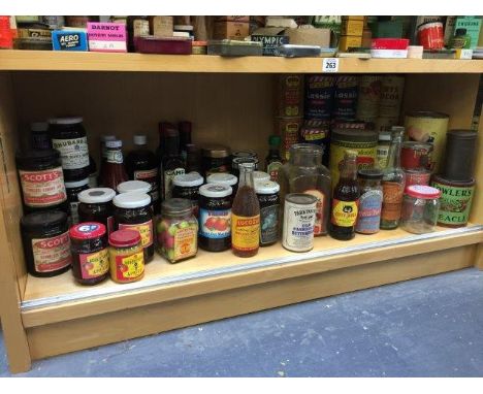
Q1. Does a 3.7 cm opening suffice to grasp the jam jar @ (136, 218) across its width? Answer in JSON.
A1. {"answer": false}

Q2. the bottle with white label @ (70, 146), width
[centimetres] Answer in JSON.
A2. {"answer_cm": 6.3}

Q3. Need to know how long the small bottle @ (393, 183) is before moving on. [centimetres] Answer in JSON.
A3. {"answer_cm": 22.5}

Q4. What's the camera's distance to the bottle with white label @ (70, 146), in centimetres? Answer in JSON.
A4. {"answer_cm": 125.6}

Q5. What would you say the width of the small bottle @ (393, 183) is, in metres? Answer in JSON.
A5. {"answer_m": 0.049}

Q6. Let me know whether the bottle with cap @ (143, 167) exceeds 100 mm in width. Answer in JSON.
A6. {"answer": false}

